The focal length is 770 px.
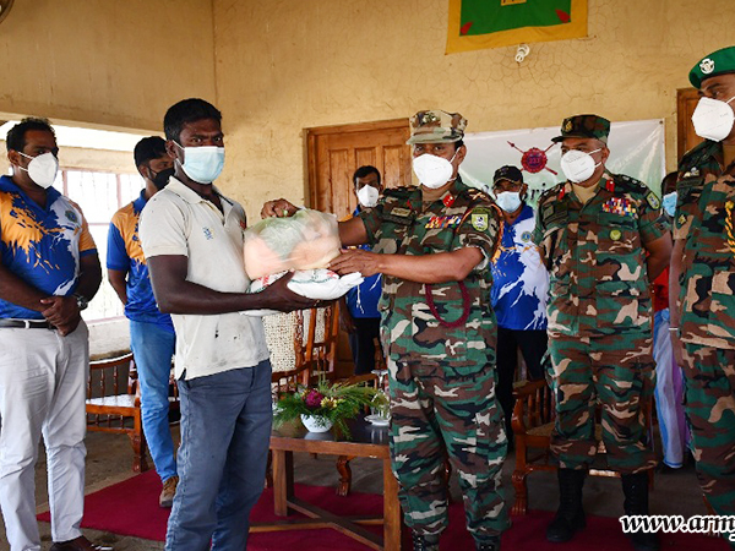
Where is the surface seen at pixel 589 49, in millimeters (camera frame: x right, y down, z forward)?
(1623, -1650, 5606)

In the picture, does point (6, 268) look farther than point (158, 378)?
No

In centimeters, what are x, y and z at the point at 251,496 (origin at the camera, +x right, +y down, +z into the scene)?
(-39, 75, 258)

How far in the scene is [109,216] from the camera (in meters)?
8.14

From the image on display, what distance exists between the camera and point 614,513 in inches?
147

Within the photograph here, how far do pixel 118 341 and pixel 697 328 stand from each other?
563cm

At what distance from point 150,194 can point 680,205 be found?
102 inches

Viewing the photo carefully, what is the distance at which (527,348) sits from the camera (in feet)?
15.1

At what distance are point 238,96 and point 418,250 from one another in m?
4.79

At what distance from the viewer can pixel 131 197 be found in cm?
855

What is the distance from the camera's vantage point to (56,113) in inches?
227

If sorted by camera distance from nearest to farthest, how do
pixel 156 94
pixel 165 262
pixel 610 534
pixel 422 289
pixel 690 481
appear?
pixel 165 262 < pixel 422 289 < pixel 610 534 < pixel 690 481 < pixel 156 94

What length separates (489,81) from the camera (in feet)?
19.7

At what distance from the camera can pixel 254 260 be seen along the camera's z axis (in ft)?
7.97

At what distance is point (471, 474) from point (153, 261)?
1377 mm

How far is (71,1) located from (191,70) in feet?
4.46

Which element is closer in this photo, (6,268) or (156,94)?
(6,268)

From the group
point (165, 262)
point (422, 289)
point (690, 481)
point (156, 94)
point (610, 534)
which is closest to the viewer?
point (165, 262)

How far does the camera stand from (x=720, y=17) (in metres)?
5.17

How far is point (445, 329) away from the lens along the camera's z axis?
9.06 ft

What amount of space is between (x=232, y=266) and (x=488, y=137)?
3915 millimetres

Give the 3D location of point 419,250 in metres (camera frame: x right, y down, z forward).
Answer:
(0.20, -0.09, 2.87)

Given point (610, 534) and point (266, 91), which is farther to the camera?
point (266, 91)
